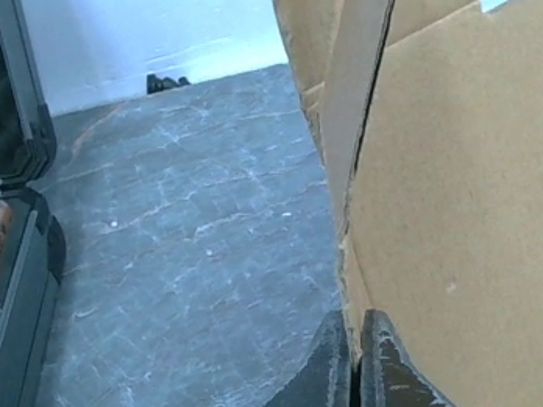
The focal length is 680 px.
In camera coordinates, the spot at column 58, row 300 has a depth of 18 inches.
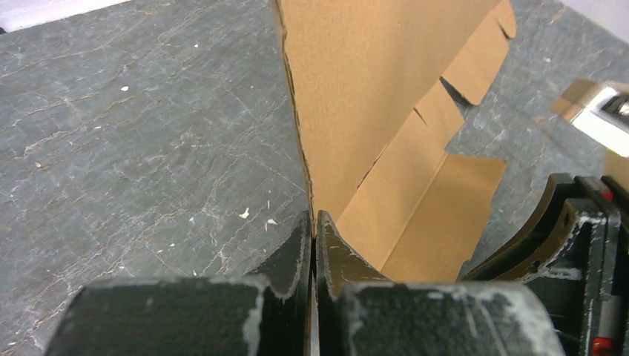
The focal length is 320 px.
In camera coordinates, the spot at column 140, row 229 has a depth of 11 inches.
